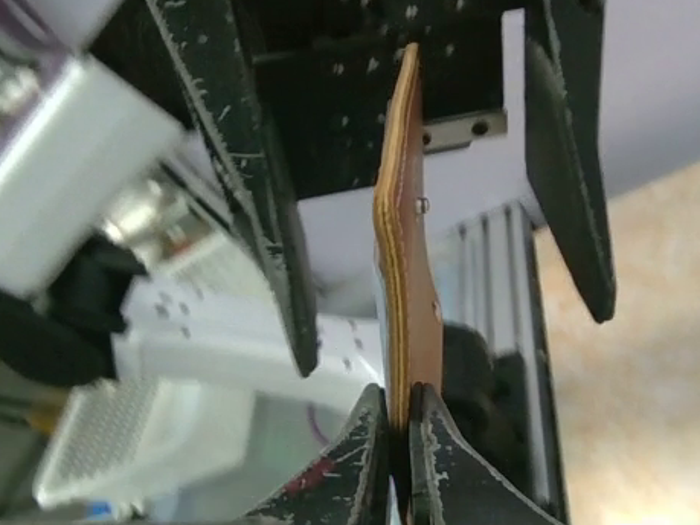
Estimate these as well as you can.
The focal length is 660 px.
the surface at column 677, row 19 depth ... 579 millimeters
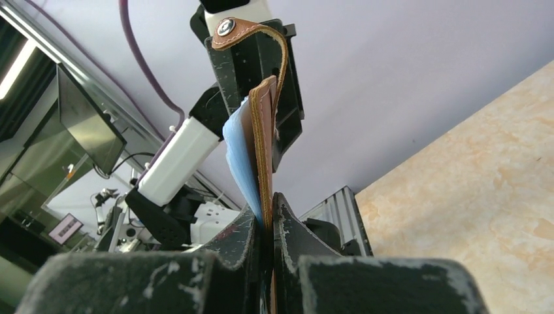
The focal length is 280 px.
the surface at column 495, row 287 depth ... 367 millimeters
